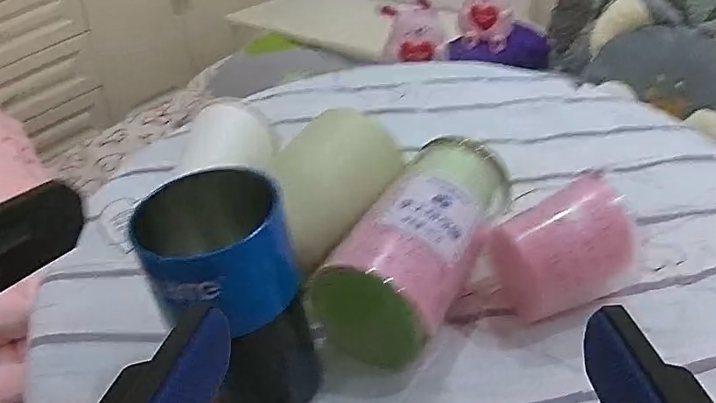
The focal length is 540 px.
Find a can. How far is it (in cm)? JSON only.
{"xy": [406, 259], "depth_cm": 24.8}
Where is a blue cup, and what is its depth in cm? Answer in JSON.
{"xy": [231, 272], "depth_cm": 18.7}
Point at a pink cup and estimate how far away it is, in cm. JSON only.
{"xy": [559, 259], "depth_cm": 26.2}
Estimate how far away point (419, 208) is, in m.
0.276
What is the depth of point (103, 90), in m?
1.805
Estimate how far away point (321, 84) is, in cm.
56.9
